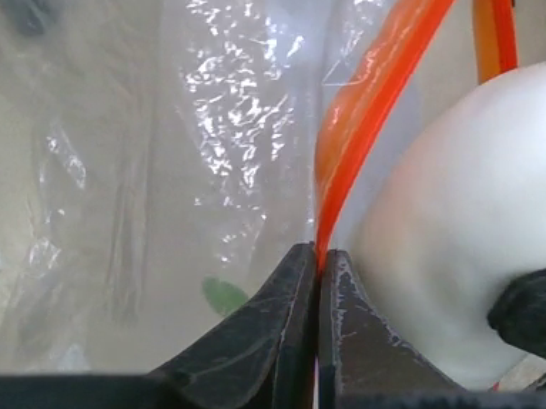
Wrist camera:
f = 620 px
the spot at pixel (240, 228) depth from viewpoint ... 33.0 centimetres
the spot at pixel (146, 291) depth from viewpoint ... 35.3 centimetres
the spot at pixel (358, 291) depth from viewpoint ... 11.2 centimetres
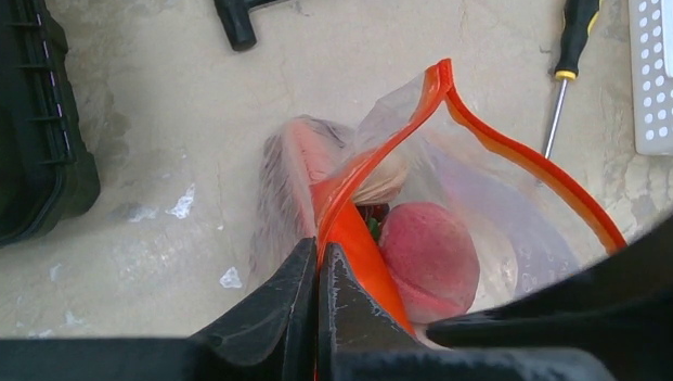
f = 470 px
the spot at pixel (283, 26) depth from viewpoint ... 39.5 centimetres
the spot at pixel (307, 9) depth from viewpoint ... 39.8 centimetres
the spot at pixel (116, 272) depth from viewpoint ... 37.0 centimetres
